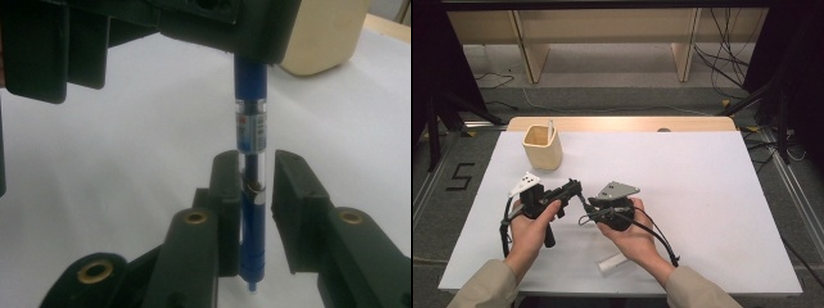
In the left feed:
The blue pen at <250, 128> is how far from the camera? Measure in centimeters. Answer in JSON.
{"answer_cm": 8.6}
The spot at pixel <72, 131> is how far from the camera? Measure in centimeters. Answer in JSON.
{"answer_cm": 27.2}
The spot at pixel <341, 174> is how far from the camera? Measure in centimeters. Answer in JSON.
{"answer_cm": 20.3}
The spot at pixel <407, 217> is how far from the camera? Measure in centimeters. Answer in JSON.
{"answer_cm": 17.3}
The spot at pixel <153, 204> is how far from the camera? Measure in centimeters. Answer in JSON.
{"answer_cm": 20.5}
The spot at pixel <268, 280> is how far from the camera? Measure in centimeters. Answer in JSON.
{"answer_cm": 15.9}
